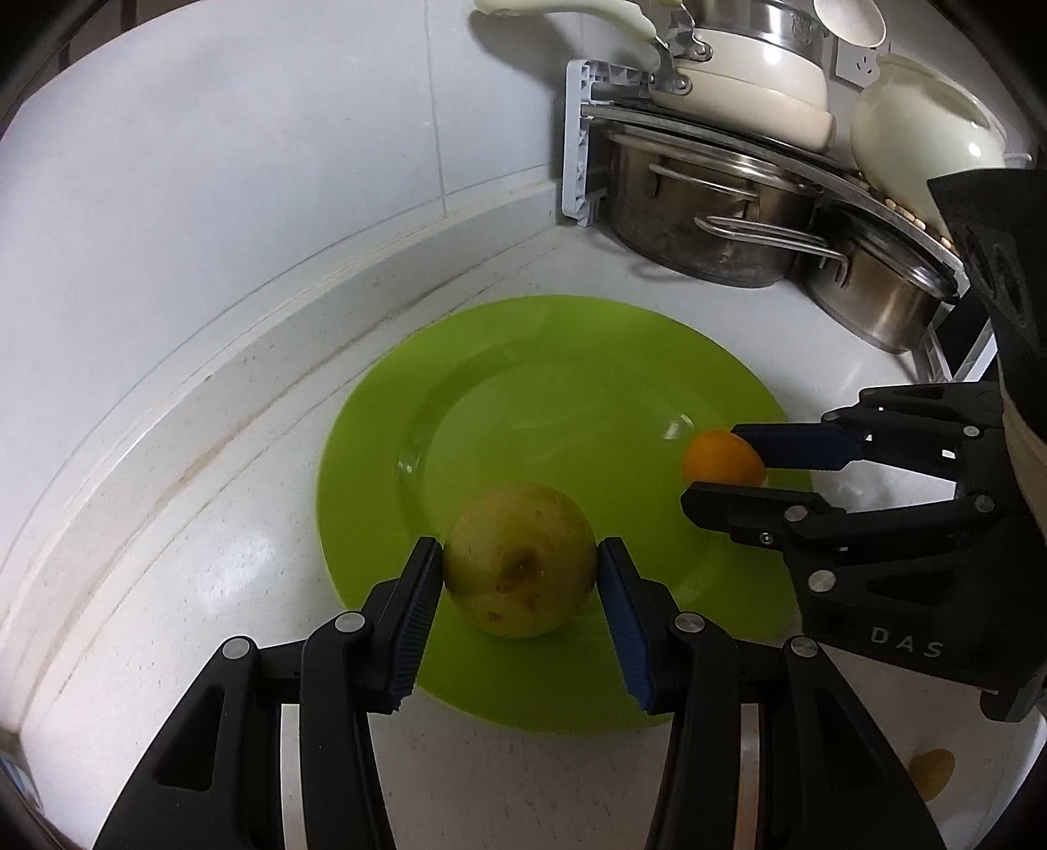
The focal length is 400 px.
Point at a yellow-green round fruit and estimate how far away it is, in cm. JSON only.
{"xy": [519, 558], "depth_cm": 9.8}
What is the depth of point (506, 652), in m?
0.119
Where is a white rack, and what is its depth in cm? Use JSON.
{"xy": [580, 140], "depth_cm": 26.1}
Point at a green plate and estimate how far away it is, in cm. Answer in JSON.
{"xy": [557, 367], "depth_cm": 21.2}
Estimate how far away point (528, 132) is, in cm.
26.5
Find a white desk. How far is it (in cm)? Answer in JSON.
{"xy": [195, 523], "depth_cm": 15.9}
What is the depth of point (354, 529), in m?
0.142
